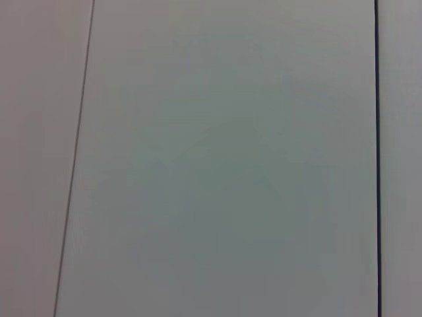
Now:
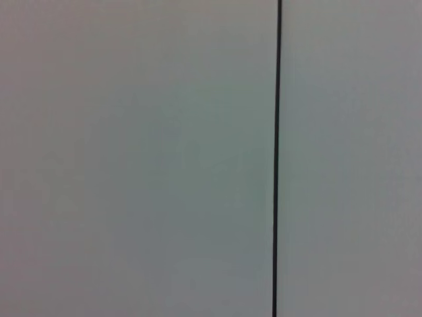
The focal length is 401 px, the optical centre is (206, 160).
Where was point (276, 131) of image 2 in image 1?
[377, 203]
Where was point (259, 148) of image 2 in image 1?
[362, 218]
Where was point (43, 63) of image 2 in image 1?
[180, 142]
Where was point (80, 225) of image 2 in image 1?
[205, 275]
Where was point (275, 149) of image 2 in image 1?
[377, 219]
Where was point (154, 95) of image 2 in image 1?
[270, 170]
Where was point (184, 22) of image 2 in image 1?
[295, 113]
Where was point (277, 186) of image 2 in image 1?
[380, 252]
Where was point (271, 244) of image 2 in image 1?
[375, 304]
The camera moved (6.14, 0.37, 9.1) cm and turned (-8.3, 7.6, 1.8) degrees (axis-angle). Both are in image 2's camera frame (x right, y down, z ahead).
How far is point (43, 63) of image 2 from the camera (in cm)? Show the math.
Same point in image 1: (180, 142)
Lens distortion: small
With the camera's turn undone = (180, 142) rotated by (8.3, -7.6, -1.8) degrees = (123, 84)
Disparity in x = 123 − 43 = 80 px
Pixels from centre = 123 − 206 = -83 px
Depth = (focal length × move right − pixels from centre × move ahead) ÷ disparity = (401 × 6.14 − (-83) × 9.1) ÷ 80 = (2462.14 − (-755.3)) ÷ 80 = 3217.44 ÷ 80 = 40.2 cm
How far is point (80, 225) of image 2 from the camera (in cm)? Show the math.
Same point in image 1: (205, 275)
Lens distortion: small
With the camera's turn undone = (205, 275) rotated by (8.3, -7.6, -1.8) degrees = (155, 216)
Disparity in x = 155 − 80 = 75 px
Pixels from centre = 155 − 206 = -51 px
Depth = (focal length × move right − pixels from centre × move ahead) ÷ disparity = (401 × 6.14 − (-51) × 9.1) ÷ 75 = (2462.14 − (-464.1)) ÷ 75 = 2926.24 ÷ 75 = 39.0 cm
